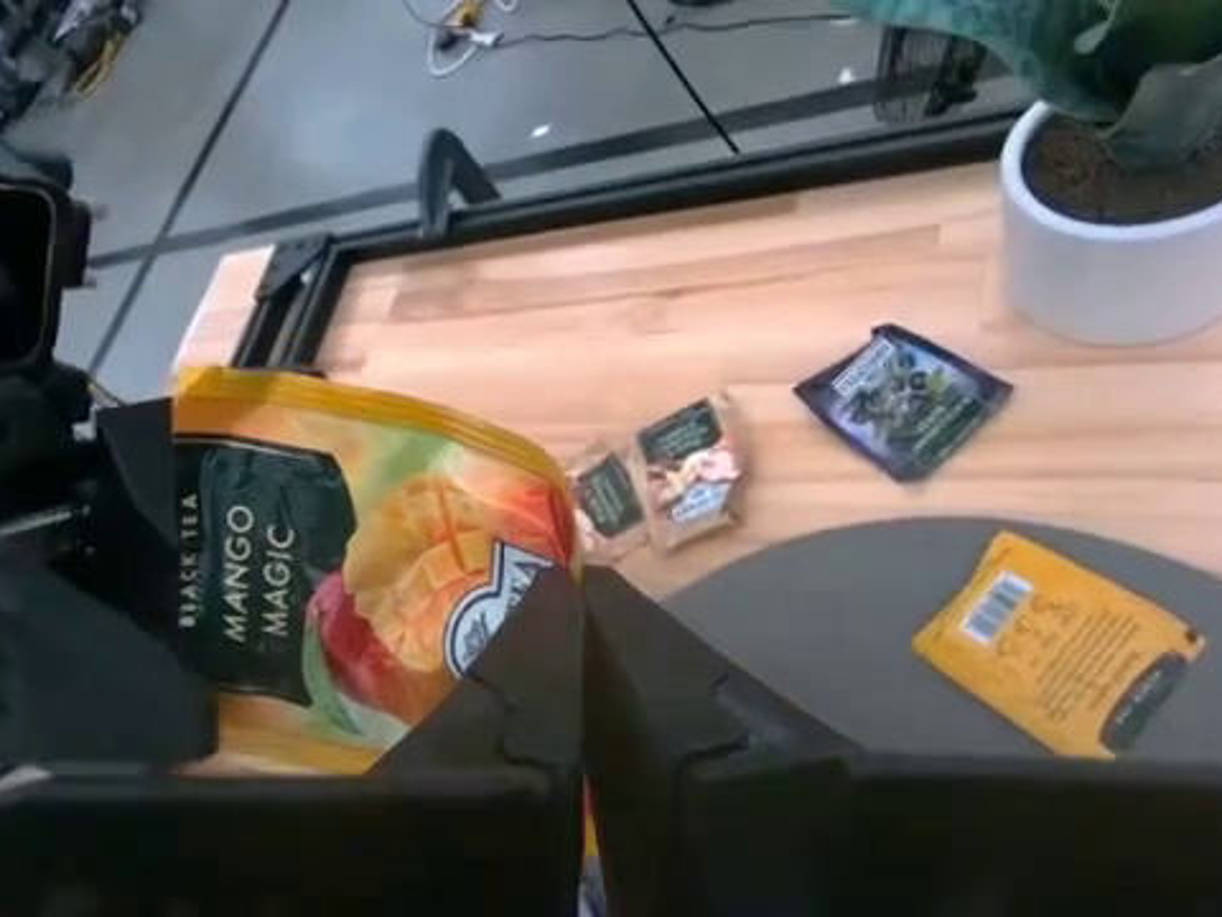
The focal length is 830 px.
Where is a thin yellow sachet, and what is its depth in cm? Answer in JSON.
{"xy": [1067, 650], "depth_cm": 30.9}
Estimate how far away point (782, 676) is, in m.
0.364
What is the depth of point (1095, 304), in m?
0.345
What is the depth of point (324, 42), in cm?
291.5
